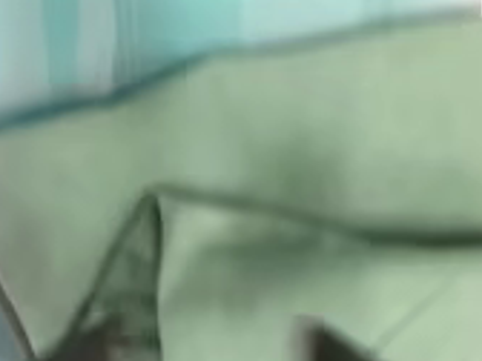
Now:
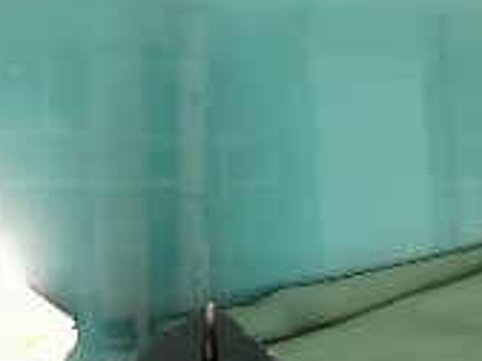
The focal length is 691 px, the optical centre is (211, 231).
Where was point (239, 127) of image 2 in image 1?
out of view
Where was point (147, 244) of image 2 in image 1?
out of view
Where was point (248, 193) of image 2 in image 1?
out of view
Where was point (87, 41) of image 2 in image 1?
out of view
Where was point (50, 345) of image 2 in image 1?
out of view
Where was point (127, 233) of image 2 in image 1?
out of view
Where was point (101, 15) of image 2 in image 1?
out of view
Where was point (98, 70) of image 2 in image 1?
out of view
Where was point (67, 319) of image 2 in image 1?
out of view
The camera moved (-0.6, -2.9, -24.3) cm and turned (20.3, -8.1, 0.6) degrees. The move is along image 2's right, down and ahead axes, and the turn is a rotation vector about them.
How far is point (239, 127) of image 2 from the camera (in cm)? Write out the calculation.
In image 1: out of view, so can't triangulate
Depth: about 51.8 cm
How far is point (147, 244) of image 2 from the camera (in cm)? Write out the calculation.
In image 1: out of view, so can't triangulate
Depth: about 49.2 cm
